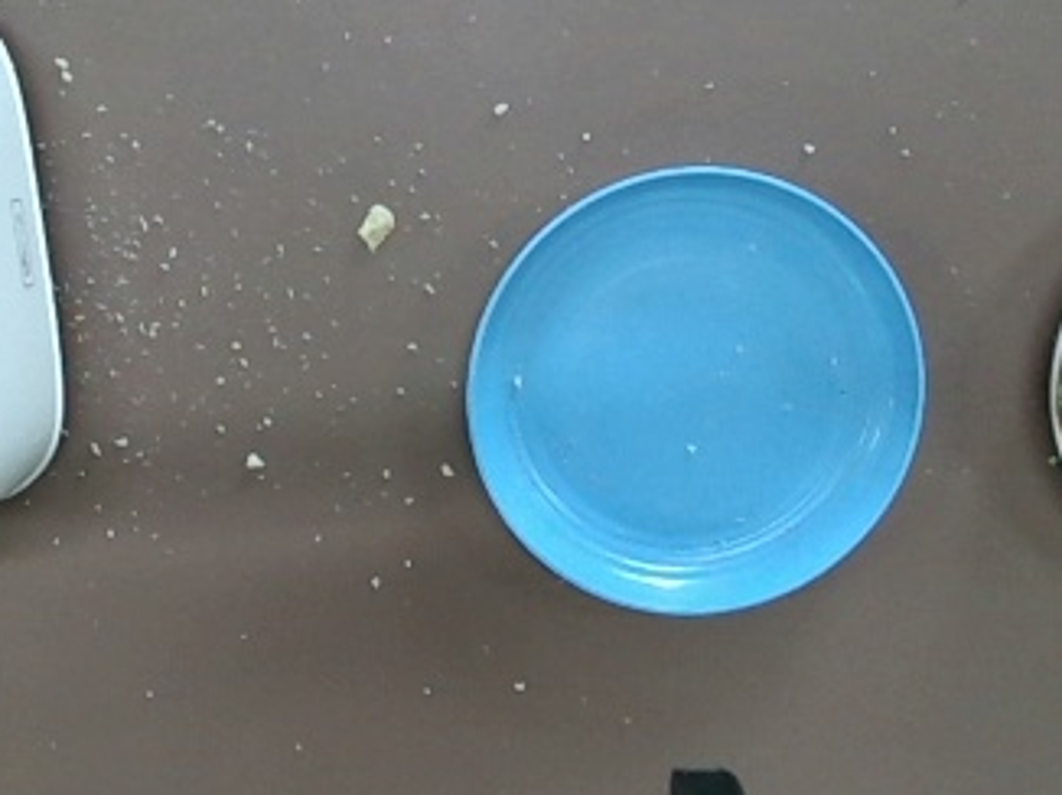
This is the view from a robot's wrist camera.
the blue plate at (692, 389) measured width: 20cm
lens-to-blue plate at (692, 389) distance: 56cm
